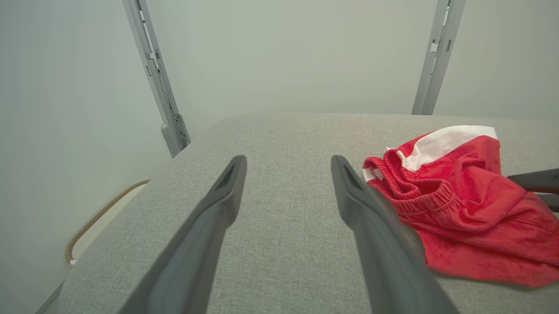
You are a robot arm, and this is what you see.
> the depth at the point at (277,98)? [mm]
826
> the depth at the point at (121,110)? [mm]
637
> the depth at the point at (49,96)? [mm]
444
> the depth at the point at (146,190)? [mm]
338
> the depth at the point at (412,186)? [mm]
227
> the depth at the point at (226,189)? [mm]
81
